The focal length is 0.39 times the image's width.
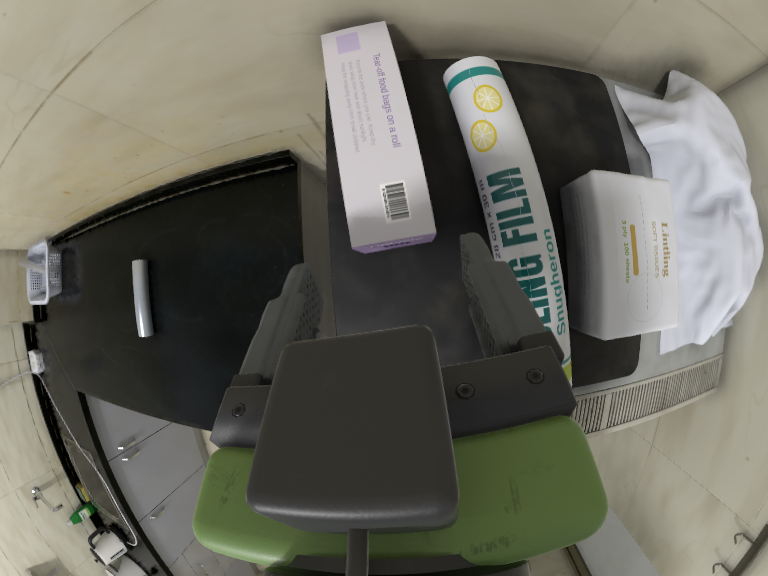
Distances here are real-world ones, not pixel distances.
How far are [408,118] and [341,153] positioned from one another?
0.055m

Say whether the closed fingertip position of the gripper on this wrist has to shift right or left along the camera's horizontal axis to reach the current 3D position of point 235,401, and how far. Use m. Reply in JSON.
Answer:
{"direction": "left", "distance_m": 0.045}

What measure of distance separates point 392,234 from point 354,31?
0.189 meters

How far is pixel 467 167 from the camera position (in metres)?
0.242

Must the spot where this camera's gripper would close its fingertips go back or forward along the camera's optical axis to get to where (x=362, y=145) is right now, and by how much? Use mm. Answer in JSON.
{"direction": "forward", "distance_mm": 39}

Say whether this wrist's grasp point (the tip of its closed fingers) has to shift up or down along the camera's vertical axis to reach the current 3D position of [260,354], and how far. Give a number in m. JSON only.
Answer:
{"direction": "down", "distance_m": 0.034}

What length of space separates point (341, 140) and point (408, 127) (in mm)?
49

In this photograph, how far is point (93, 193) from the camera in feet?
1.396

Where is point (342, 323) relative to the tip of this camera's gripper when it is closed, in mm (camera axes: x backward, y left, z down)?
(-103, 38, 41)

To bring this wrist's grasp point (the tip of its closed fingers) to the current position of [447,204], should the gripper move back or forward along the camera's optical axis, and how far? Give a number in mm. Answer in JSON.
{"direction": "forward", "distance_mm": 88}

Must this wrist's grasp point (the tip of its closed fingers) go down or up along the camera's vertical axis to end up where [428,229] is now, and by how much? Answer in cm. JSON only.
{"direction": "up", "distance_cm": 3.0}

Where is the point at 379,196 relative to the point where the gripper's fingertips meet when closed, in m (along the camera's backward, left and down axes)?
(-0.040, 0.005, -0.053)

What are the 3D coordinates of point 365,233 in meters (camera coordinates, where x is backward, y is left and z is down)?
(-0.200, 0.013, -0.037)

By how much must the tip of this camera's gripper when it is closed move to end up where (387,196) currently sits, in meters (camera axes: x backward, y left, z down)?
(-0.039, -0.001, -0.053)

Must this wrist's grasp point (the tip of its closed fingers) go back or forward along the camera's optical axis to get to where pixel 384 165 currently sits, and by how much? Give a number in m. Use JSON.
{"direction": "forward", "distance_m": 0.038}

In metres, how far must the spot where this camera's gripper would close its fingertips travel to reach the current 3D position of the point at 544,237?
0.122

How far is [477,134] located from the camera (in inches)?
7.94

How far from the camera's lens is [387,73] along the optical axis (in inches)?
7.55

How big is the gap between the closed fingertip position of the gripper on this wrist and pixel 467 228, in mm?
119

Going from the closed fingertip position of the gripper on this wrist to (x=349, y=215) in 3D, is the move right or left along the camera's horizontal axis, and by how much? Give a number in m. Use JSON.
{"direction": "left", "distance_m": 0.026}
